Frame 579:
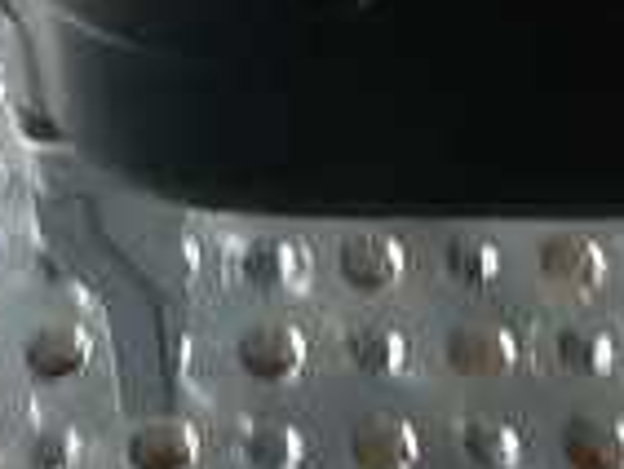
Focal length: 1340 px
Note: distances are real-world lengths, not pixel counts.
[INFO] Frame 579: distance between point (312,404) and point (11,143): 0.059 m
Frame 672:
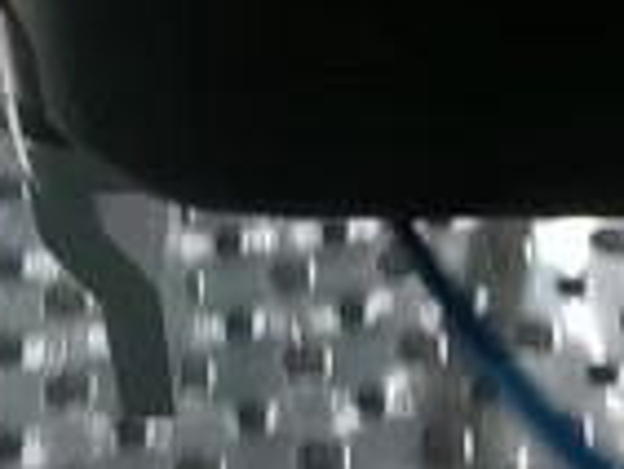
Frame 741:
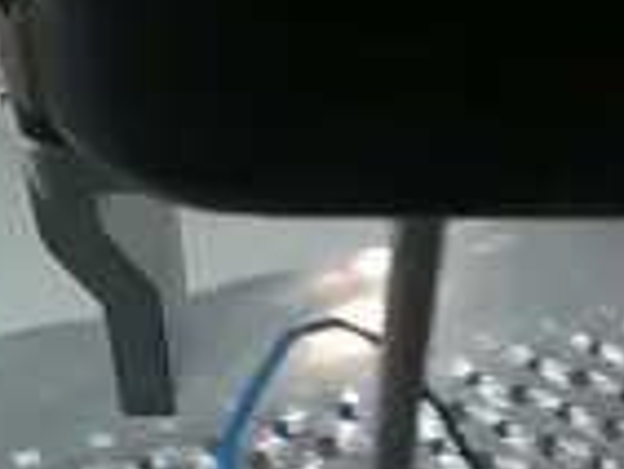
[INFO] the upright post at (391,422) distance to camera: 0.301 m
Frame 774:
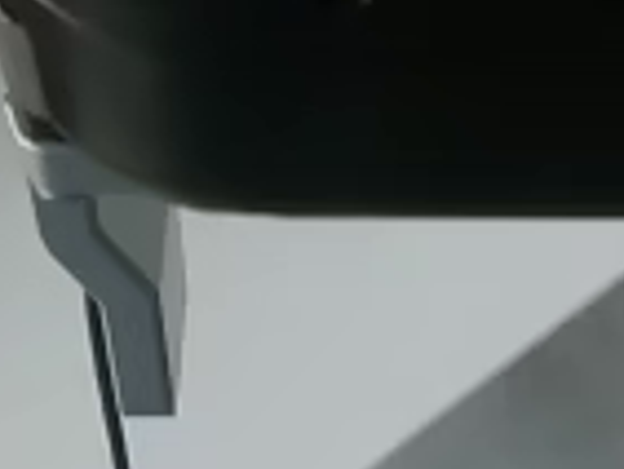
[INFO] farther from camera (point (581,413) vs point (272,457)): point (272,457)
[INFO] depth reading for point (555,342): 0.388 m
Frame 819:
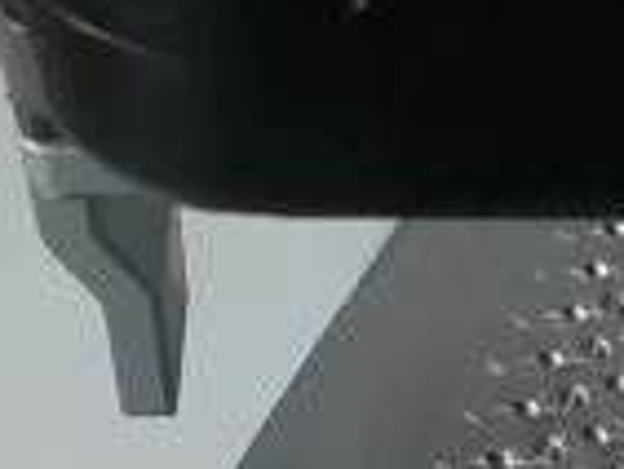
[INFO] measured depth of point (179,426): 0.364 m
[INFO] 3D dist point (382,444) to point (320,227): 0.087 m
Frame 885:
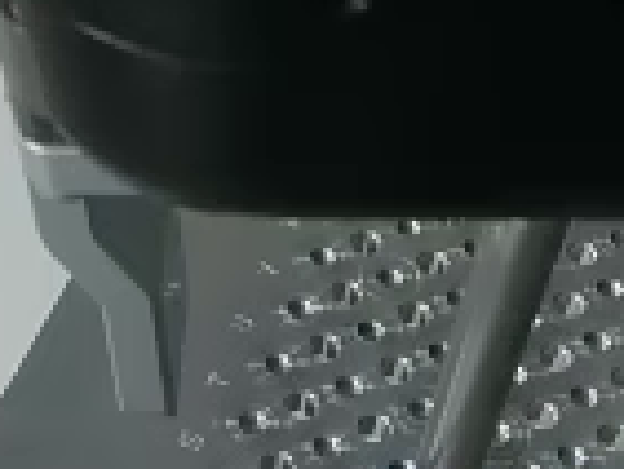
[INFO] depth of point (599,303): 0.378 m
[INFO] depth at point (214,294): 0.367 m
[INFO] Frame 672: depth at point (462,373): 0.226 m
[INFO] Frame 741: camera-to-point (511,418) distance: 0.385 m
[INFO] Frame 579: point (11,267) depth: 0.185 m
